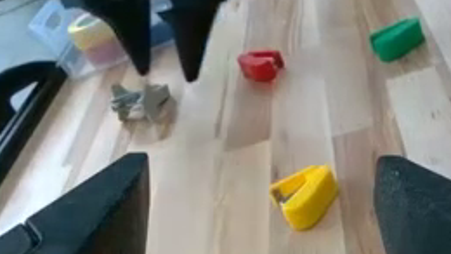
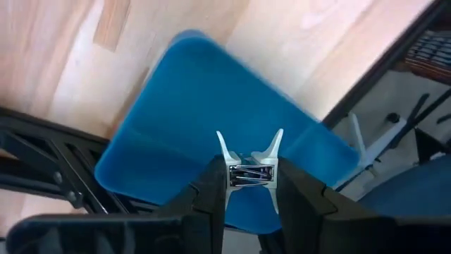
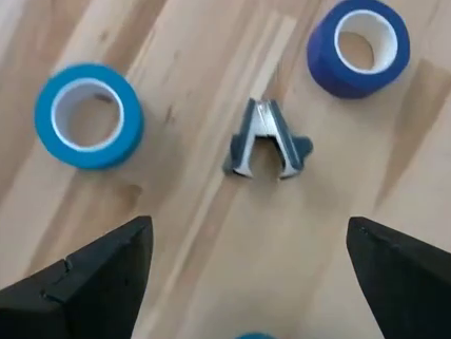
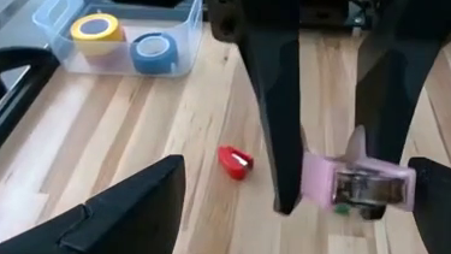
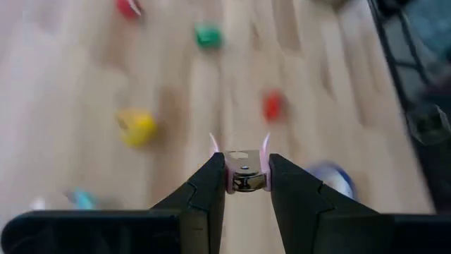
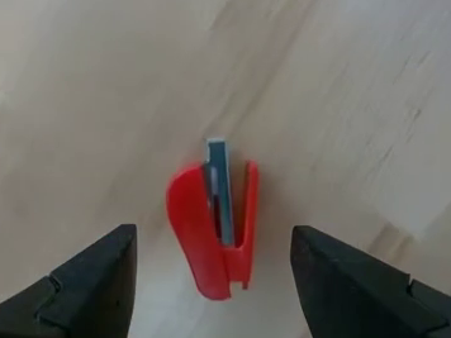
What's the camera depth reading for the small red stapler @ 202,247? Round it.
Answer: 12 centimeters
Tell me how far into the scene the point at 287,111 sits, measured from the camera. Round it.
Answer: 13 centimeters
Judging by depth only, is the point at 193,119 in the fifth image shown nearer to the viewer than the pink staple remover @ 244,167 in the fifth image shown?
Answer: no
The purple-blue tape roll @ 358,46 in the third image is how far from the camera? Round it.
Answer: 25 centimeters
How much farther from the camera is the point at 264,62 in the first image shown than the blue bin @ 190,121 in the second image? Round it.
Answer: 26 centimeters
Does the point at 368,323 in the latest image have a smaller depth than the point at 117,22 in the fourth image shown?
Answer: yes
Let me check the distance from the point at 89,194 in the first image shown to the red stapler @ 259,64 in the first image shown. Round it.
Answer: 41 centimeters
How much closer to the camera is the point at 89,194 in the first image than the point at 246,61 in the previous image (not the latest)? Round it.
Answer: 26 centimeters
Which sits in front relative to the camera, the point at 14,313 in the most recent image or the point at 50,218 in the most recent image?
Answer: the point at 14,313 in the most recent image
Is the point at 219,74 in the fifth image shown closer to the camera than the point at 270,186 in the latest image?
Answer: no
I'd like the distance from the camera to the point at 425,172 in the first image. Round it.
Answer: 10 centimeters
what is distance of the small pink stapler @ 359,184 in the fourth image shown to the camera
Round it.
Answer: 9 centimeters
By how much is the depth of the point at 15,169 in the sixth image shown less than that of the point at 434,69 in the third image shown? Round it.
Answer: 13 centimeters
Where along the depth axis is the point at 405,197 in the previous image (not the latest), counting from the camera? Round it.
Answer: 33 centimeters
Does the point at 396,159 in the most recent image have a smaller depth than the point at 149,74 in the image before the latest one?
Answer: yes
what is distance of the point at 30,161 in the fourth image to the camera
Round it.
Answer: 45 centimeters
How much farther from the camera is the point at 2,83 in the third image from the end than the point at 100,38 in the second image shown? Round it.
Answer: 37 centimeters
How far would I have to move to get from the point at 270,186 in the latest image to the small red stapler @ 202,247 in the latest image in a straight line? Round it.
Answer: 3 centimeters
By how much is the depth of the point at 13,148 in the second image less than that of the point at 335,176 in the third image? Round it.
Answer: 7 centimeters
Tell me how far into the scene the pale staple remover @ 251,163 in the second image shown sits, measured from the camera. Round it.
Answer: 9 centimeters
